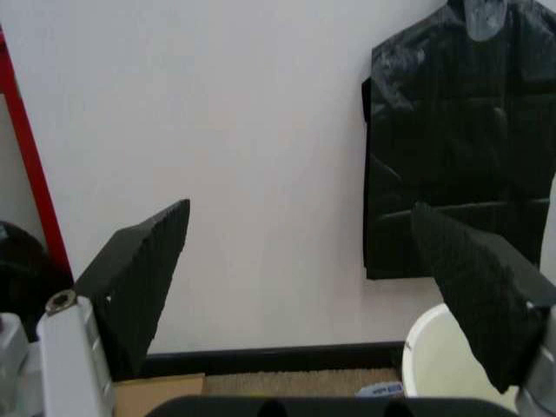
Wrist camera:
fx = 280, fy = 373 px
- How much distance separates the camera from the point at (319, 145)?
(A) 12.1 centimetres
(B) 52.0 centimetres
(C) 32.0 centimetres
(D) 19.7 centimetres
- B
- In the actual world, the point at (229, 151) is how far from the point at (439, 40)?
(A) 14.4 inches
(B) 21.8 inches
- A
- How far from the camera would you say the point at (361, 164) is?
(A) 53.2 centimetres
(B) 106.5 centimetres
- A
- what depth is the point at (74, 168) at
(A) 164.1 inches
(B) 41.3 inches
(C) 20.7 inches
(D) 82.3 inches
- C
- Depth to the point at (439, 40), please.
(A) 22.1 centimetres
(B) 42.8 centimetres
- B
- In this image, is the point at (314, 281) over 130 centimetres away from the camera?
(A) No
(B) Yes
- A
